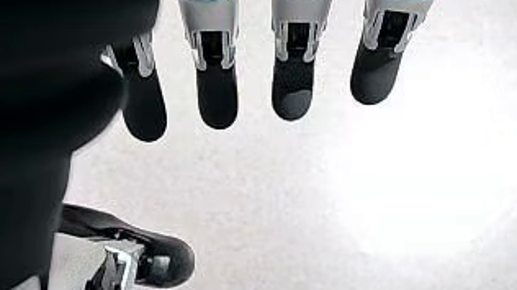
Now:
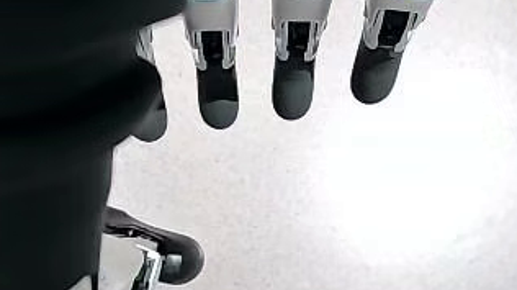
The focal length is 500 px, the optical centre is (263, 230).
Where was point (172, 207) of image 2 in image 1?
[158, 209]
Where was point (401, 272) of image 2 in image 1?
[400, 257]
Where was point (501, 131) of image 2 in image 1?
[492, 103]
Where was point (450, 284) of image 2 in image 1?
[453, 265]
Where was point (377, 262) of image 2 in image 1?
[373, 249]
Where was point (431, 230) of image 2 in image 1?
[427, 211]
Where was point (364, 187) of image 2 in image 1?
[353, 172]
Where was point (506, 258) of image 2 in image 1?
[509, 233]
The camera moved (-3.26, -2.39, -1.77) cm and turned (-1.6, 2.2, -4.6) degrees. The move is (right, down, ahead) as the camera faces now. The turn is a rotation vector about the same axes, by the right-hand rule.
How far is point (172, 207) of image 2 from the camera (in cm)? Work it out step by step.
Same point in image 1: (158, 209)
Lens distortion: small
Corrected for the turn = (158, 209) rotated by (1.6, -2.2, 4.6) degrees = (140, 186)
Parallax in x = 140 - 172 = -32 px
Pixels from centre = 140 - 263 = -123 px
Depth = (focal length · move right - pixels from centre · move ahead) / parallax = (500 · (-3.26) - (-123) · (-1.77)) / (-32) = (-1630 - 217.71) / (-32) = -1847.71 / (-32) = 57.7 cm
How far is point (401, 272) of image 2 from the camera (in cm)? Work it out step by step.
Same point in image 1: (400, 257)
Lens distortion: small
Corrected for the turn = (400, 257) rotated by (1.6, -2.2, 4.6) degrees = (377, 253)
Parallax in x = 377 - 401 = -24 px
Pixels from centre = 377 - 263 = 114 px
Depth = (focal length · move right - pixels from centre · move ahead) / parallax = (500 · (-3.26) - 114 · (-1.77)) / (-24) = (-1630 - (-201.78)) / (-24) = -1428.22 / (-24) = 59.5 cm
